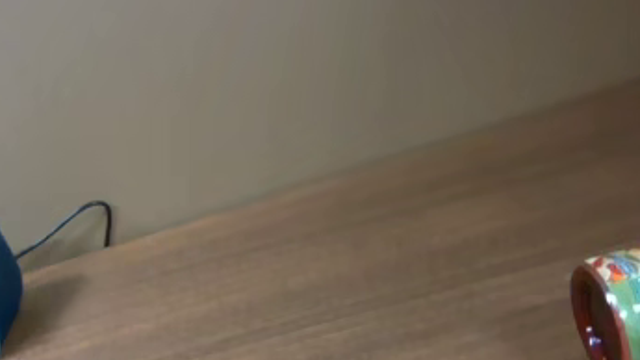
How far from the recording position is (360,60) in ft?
1.995

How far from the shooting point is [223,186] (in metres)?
0.627

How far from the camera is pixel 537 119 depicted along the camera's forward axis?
64.2cm

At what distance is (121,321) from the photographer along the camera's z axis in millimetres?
478

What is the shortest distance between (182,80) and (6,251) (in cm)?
23.1

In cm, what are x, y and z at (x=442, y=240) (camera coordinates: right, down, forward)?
(9.3, 4.8, 47.9)

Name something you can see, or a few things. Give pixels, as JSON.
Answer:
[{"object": "thin cable", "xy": [108, 229]}]

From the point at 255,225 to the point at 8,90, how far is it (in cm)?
27.1

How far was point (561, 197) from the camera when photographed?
495 millimetres

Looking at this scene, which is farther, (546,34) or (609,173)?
(546,34)

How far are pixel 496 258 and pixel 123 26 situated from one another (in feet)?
1.256

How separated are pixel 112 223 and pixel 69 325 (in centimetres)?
14.8

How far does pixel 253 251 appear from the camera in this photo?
0.534 metres

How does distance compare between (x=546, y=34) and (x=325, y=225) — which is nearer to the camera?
(x=325, y=225)

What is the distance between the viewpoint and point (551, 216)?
477 mm

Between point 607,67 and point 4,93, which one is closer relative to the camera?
point 4,93

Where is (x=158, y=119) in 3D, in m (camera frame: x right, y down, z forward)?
(-0.162, -0.060, 0.590)

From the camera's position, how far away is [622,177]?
1.649 ft
